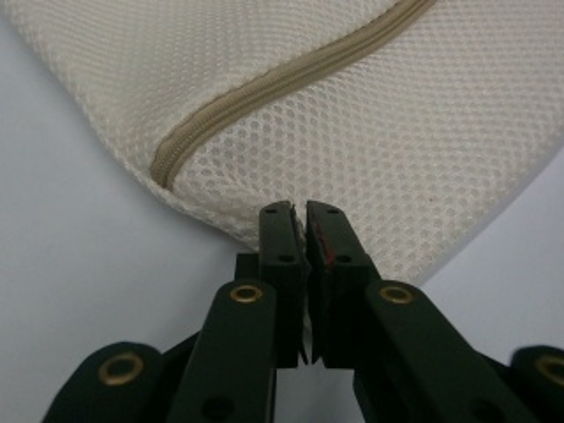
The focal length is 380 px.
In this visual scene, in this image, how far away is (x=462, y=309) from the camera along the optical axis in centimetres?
14.7

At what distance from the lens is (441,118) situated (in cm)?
16.8

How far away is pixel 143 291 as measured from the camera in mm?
123

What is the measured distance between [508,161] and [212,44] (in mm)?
132

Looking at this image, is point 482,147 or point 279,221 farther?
point 482,147

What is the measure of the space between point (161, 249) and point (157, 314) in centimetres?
2.2

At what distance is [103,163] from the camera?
0.437 feet

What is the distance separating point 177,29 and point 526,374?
169 mm

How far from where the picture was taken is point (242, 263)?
0.285ft

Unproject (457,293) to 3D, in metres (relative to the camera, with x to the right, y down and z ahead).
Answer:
(0.067, 0.031, 0.150)

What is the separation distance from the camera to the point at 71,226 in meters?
0.128

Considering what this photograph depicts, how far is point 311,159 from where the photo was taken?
0.140 meters

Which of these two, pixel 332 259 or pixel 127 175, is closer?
pixel 332 259

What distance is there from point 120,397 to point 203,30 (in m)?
0.154

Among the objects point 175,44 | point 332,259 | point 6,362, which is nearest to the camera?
point 332,259

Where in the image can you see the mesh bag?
(381, 115)

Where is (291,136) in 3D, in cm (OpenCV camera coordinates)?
(0.3, -2.7, 14.1)

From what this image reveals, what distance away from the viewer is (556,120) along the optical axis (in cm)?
17.7
